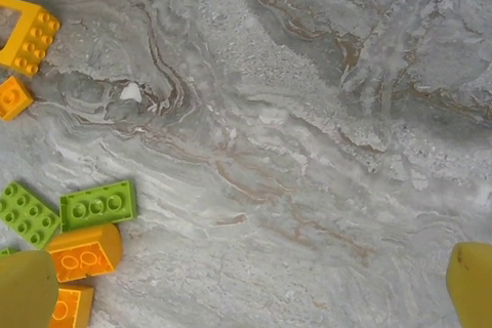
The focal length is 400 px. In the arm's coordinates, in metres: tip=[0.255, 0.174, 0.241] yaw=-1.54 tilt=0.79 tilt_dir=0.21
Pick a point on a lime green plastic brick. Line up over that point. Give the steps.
Lime green plastic brick: pixel (26, 215)
Where the gripper would land: (305, 255)
Error right in the image: about -0.235 m
Error up in the image: about 0.035 m
Image right, in the arm's axes = (cos(yaw), sin(yaw)) = (cos(-1.54), sin(-1.54)) = (0.031, -1.000)
Image up, in the arm's axes = (-sin(yaw), cos(yaw)) = (1.000, 0.031)
Move = error right * image right + error up * image up = -0.235 * (0.031, -1.000) + 0.035 * (1.000, 0.031) = (0.028, 0.236) m
New position = tip + move = (0.255, 0.174) + (0.028, 0.236) = (0.283, 0.410) m
Length of the move = sqrt(0.028^2 + 0.236^2) = 0.238 m
Lined up before the move (within 0.02 m)? 0.238 >= 0.02, so no
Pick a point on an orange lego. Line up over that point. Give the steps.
Orange lego: pixel (83, 252)
Where the gripper would land: (305, 255)
Error right in the image: about -0.166 m
Error up in the image: about 0.005 m
Image right, in the arm's axes = (cos(yaw), sin(yaw)) = (cos(-1.54), sin(-1.54)) = (0.031, -1.000)
Image up, in the arm's axes = (-sin(yaw), cos(yaw)) = (1.000, 0.031)
Move = error right * image right + error up * image up = -0.166 * (0.031, -1.000) + 0.005 * (1.000, 0.031) = (0.000, 0.166) m
New position = tip + move = (0.255, 0.174) + (0.000, 0.166) = (0.255, 0.340) m
Length of the move = sqrt(0.000^2 + 0.166^2) = 0.166 m
Lined up before the move (within 0.02 m)? 0.166 >= 0.02, so no
